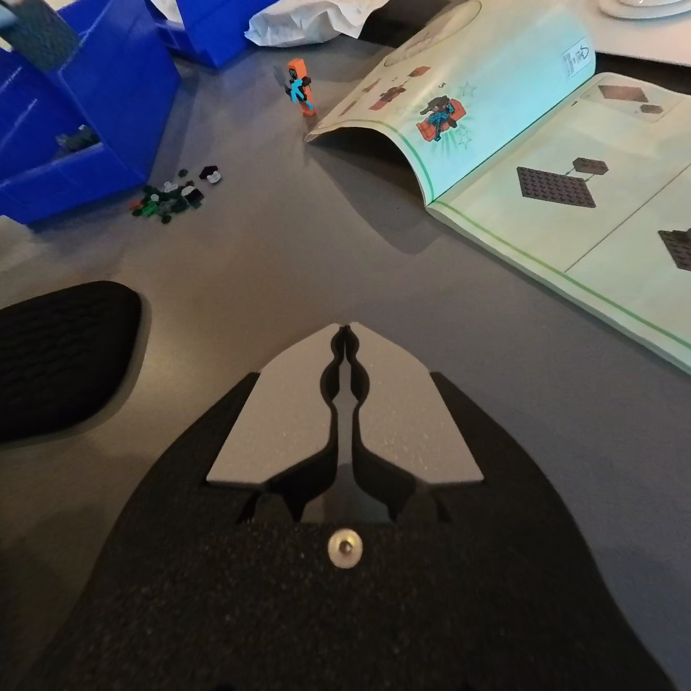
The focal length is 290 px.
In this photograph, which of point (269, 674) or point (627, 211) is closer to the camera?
point (269, 674)

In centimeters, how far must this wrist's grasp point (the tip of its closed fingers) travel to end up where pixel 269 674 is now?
11.9

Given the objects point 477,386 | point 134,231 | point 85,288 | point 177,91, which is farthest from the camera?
point 177,91

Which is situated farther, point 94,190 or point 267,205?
point 94,190

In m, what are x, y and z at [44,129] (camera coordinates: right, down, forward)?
(-0.435, -0.312, 0.419)

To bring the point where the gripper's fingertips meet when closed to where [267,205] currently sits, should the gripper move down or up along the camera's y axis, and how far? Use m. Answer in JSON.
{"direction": "up", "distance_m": 0.121}

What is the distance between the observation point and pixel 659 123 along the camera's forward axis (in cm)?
19.4

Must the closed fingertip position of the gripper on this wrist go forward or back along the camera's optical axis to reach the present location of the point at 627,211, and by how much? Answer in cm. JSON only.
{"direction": "forward", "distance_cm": 2.9}

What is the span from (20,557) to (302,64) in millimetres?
446

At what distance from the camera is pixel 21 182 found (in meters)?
0.308

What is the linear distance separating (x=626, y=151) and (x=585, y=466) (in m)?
0.208

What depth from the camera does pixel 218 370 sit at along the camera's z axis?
0.202 m

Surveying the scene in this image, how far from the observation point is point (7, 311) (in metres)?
0.266

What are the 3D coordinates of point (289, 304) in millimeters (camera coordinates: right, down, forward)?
(-41, -30, 212)

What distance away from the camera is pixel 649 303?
0.148 metres

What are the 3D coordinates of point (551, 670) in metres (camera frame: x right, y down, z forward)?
(0.027, 0.042, 0.038)

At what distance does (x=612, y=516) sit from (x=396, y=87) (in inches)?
11.56

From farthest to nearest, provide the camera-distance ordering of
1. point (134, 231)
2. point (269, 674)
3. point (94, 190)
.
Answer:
point (94, 190)
point (134, 231)
point (269, 674)

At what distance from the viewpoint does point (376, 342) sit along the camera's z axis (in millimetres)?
112

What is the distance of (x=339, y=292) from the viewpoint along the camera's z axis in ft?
0.671

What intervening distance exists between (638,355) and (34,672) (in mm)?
218

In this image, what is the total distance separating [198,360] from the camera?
210mm

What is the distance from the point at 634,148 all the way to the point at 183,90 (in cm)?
56.1

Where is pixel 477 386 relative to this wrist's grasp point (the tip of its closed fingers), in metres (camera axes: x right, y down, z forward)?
(0.071, 0.031, 0.011)

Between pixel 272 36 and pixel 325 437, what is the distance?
558 millimetres

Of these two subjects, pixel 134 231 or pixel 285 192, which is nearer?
pixel 285 192

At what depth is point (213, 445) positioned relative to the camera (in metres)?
0.072
